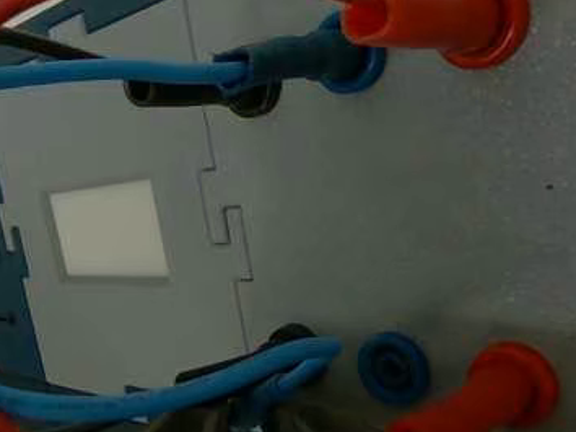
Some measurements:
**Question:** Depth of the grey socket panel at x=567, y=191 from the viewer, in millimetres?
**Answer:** Looks like 99 mm.

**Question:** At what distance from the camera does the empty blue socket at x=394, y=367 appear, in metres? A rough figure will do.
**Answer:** About 0.13 m.

